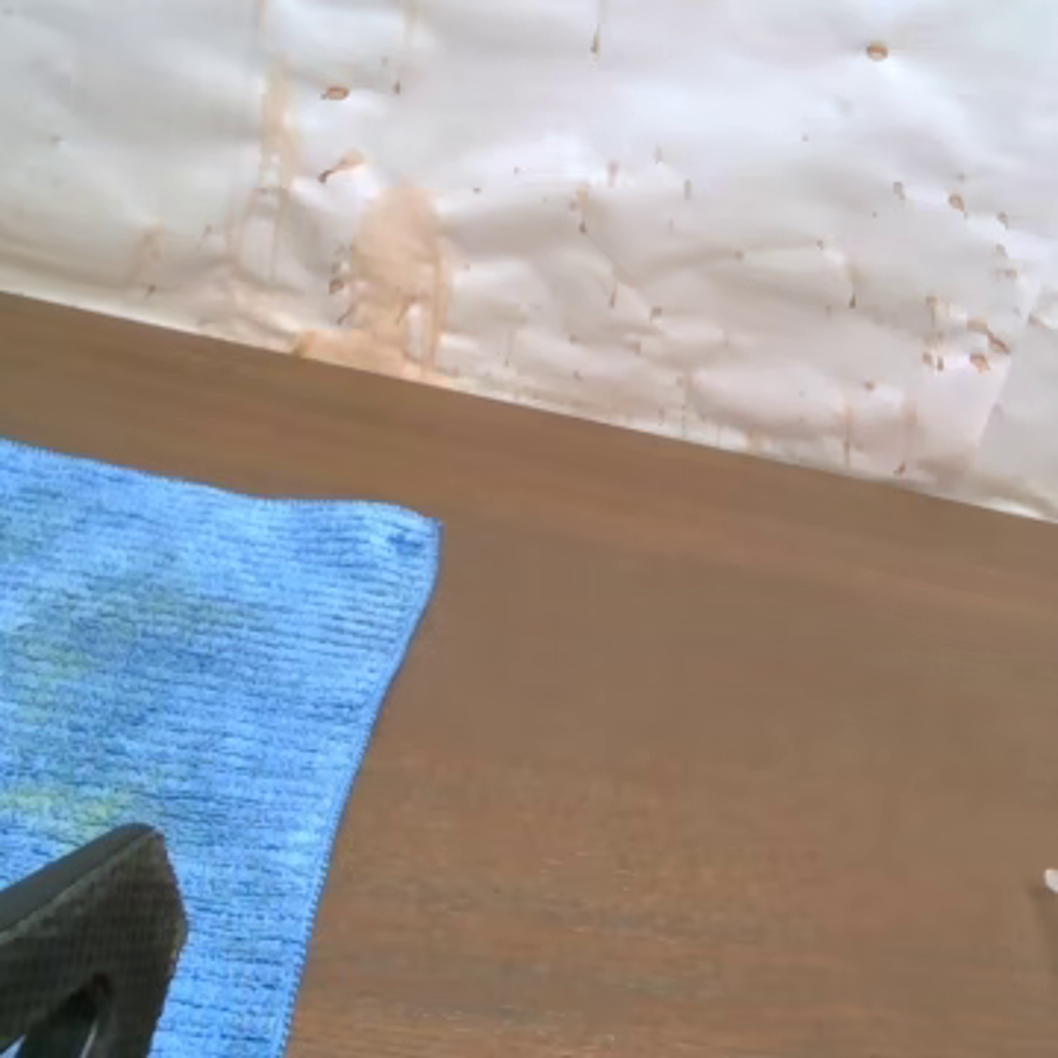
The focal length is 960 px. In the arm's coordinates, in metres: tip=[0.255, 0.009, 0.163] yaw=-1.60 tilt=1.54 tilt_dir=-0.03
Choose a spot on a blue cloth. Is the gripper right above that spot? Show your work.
Blue cloth: at (36, 645)
Spot straight below the gripper: below the picture
Gap right in the picture ≈ -0.180 m
Gap up in the picture ≈ 0.188 m
Picture right, in the arm's axes = (cos(yaw), sin(yaw)) = (cos(-1.60), sin(-1.60)) = (-0.029, -1.000)
Picture up, in the arm's axes = (-sin(yaw), cos(yaw)) = (1.000, -0.029)
Move = gap right × picture right + gap up × picture up = -0.180 × (-0.029, -1.000) + 0.188 × (1.000, -0.029) = (0.193, 0.175) m
New position = tip + move = (0.255, 0.009) + (0.193, 0.175) = (0.448, 0.184) m
Length of the move = √(0.193² + 0.175²) = 0.261 m
Lined up (within 0.02 m)? 0.261 ≥ 0.02, so no
